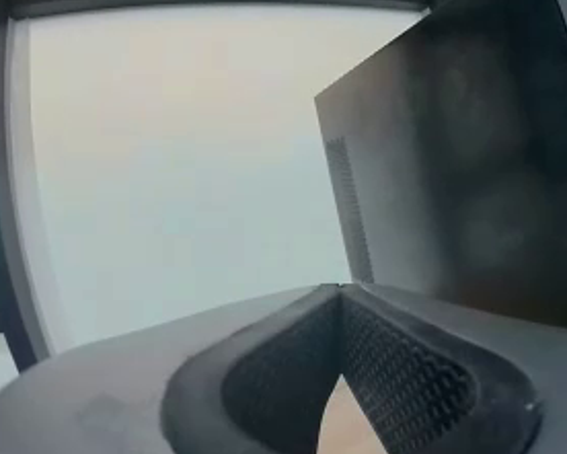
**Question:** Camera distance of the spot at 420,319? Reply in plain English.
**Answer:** The spot at 420,319 sits about 8.7 centimetres away.

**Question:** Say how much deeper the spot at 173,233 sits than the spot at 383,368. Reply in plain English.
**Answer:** 77.6 centimetres, approximately.

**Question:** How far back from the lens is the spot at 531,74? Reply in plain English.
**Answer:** 12.9 centimetres or so.

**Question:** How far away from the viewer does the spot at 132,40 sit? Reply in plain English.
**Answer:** That's 77.4 centimetres.

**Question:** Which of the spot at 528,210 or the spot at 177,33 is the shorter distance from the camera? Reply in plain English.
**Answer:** The spot at 528,210 sits closer.

